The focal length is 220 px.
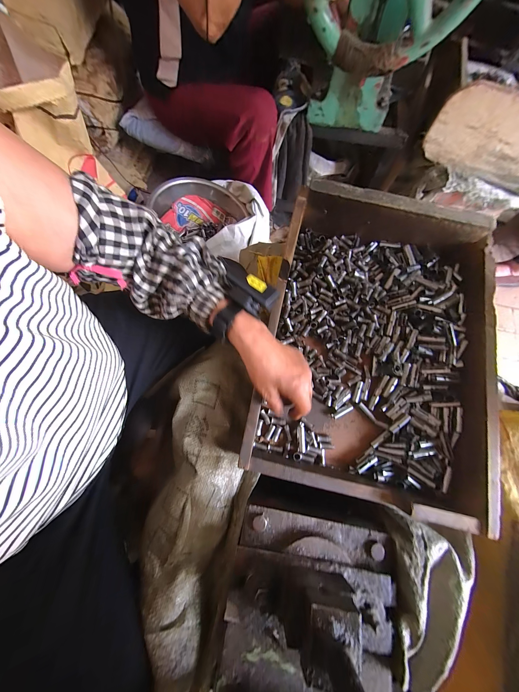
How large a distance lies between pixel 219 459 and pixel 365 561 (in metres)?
0.244

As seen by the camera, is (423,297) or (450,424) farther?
(423,297)

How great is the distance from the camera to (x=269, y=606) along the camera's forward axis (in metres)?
0.268

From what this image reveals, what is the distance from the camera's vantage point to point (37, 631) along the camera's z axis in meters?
0.278

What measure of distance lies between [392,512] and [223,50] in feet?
3.839

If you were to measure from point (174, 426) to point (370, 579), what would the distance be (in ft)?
1.135

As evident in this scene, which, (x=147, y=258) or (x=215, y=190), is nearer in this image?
(x=147, y=258)

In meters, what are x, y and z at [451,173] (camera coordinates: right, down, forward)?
(0.527, -0.471, 0.601)

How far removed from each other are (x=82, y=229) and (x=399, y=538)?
1.762 ft

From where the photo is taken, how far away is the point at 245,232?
25.19 inches

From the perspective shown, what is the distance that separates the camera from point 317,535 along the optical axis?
305mm

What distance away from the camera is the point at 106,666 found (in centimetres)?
26.5

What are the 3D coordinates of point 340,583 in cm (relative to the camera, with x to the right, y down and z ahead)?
(9.8, 28.6, 26.5)

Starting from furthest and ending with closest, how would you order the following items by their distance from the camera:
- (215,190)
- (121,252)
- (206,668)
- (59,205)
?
(215,190) → (206,668) → (121,252) → (59,205)

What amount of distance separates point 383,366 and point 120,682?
0.529 metres

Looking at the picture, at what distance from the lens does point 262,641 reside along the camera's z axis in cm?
27.5

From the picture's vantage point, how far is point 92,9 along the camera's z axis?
2.173 ft

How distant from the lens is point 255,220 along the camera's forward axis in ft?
2.141

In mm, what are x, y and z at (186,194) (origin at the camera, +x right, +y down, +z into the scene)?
(-239, -499, 723)

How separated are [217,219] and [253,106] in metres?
0.299

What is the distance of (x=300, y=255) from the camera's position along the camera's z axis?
1.388 feet

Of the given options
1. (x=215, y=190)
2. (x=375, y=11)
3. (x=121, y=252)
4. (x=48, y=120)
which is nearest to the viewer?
(x=121, y=252)

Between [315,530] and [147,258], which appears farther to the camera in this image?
[315,530]
